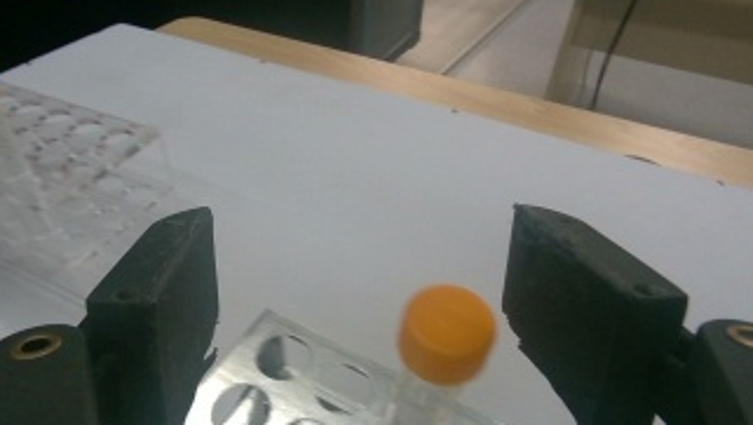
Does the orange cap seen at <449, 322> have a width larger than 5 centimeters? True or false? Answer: false
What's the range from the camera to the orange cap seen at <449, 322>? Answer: The range from the camera to the orange cap seen at <449, 322> is 11.2 centimeters.
